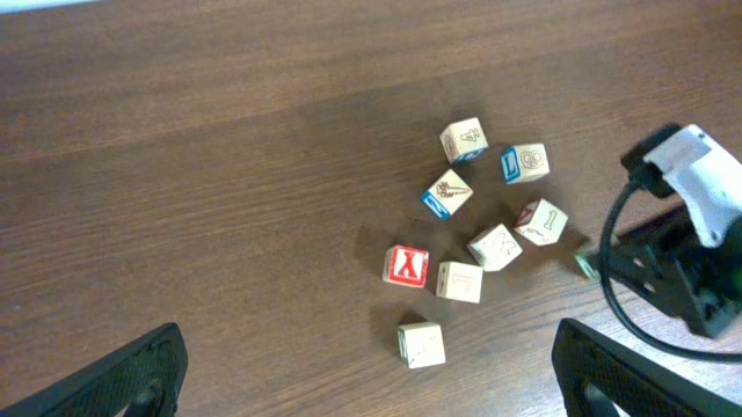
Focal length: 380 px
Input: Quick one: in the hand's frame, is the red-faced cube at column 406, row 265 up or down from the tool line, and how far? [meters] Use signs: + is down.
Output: +0.108
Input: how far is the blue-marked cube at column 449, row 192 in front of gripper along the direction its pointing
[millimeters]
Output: 235
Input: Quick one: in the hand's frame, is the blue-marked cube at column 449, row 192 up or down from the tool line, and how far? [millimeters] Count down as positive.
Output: +61
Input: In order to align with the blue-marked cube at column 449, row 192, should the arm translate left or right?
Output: right
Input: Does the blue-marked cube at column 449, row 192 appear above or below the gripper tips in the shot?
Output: above
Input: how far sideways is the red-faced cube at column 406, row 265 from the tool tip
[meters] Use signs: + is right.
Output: +0.028
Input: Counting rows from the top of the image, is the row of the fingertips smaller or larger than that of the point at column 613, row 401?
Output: smaller
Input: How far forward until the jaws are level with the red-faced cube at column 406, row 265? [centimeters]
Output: 19.1
